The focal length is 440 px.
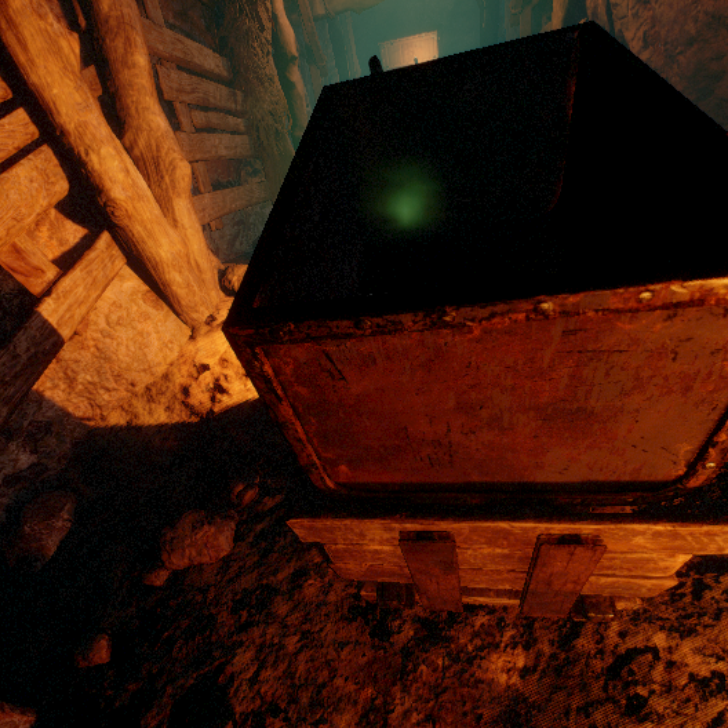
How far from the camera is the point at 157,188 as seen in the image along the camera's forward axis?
3.10 metres

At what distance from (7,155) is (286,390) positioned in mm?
2257

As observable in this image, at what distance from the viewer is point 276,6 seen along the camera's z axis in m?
6.71

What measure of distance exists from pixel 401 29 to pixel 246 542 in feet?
63.6

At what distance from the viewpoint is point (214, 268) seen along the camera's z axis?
368cm

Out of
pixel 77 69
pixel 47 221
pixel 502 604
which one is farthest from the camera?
pixel 47 221

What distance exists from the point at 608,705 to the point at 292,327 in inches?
65.5

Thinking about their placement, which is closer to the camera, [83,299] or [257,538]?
[257,538]

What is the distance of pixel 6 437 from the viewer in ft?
7.74

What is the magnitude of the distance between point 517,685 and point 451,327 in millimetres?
1514

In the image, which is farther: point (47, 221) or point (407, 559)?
point (47, 221)

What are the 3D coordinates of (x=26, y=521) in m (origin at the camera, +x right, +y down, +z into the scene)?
(-1.82, 0.85, 2.25)

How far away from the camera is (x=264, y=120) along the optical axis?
18.2 feet

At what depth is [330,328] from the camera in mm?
839

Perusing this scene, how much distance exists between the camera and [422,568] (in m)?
1.41

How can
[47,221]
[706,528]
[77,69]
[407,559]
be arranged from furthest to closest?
[47,221] → [77,69] → [407,559] → [706,528]

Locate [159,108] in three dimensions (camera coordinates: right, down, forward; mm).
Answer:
(-1427, -1774, 2994)

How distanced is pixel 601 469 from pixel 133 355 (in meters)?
2.78

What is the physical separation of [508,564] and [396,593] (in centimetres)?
53

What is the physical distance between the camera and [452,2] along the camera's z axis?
1594 cm

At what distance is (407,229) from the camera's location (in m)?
2.27

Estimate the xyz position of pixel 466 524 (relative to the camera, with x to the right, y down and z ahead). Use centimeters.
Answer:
(27, 43, 120)
